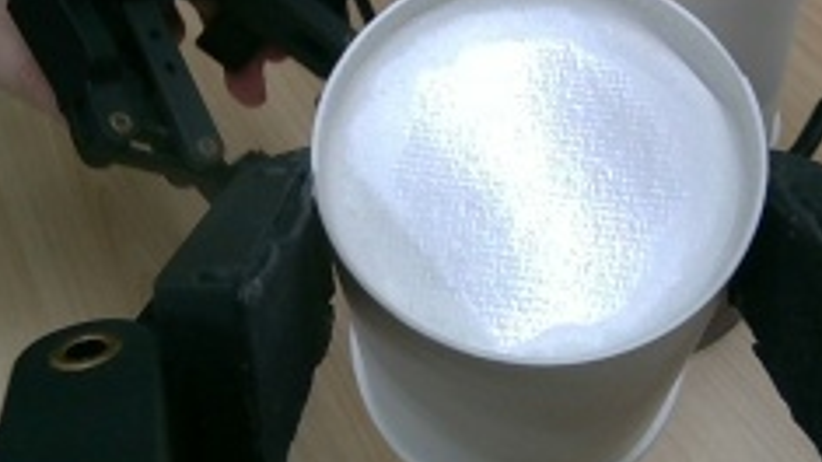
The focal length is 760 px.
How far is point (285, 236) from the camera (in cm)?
7.4
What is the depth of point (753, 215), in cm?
8.2
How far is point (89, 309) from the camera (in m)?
0.355
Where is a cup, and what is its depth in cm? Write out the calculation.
Location: (540, 138)
Edge pixels: (314, 129), (710, 314)
Span in pixels = √((710 − 314)² + (314 − 129)²) = 437 px
True span ≈ 4.8 cm
Depth = focal length × true span / span in pixels = 760 × 4.8 / 437 = 8.3 cm
